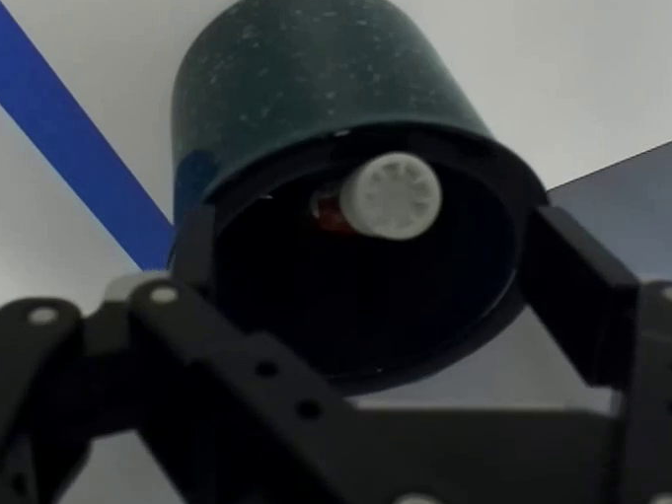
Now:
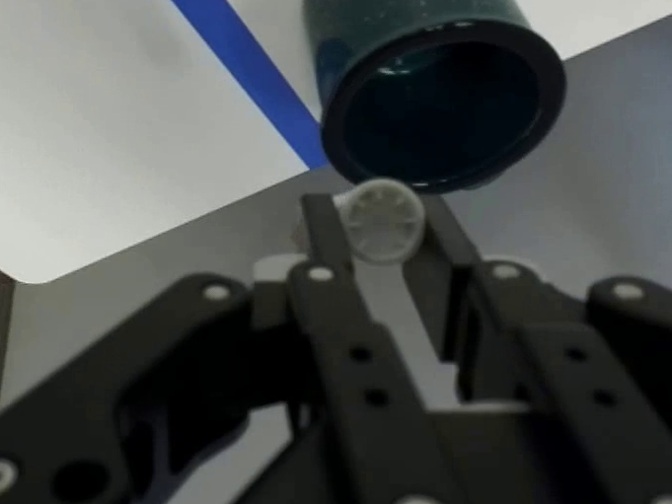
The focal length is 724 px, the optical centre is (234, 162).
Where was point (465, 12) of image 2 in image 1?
[396, 111]
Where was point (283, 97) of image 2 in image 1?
[157, 237]
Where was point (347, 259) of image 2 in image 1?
on the gripper
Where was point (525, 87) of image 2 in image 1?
[492, 233]
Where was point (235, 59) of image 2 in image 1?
[86, 180]
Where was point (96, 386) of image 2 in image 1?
on the gripper
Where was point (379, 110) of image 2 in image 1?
[280, 260]
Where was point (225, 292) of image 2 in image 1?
on the gripper
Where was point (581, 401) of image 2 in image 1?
on the gripper
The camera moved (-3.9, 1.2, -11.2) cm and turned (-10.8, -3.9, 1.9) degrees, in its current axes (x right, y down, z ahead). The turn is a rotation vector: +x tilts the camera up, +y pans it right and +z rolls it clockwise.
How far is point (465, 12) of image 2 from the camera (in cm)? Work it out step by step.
Match in image 1: (396, 111)
Lens distortion: small
With the camera's turn undone = (396, 111) rotated by (10.8, 3.9, -1.9) degrees = (451, -39)
Disparity in y = -39 − 12 = -51 px
Pixels from centre = -39 − 162 = -201 px
Depth = (focal length × move down − pixels from centre × move ahead) / disparity = (724 × 1.2 − (-201) × (-11.2)) / (-51) = (868.8 − 2251.2) / (-51) = -1382.4 / (-51) = 27.1 cm
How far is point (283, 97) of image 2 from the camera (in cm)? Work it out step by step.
Match in image 1: (157, 237)
Lens distortion: small
With the camera's turn undone = (157, 237) rotated by (10.8, 3.9, -1.9) degrees = (207, 102)
Disparity in x = 207 − 283 = -76 px
Pixels from centre = 207 − 234 = -27 px
Depth = (focal length × move right − pixels from centre × move ahead) / disparity = (724 × (-3.9) − (-27) × (-11.2)) / (-76) = (-2823.6 − 302.4) / (-76) = -3126 / (-76) = 41.1 cm
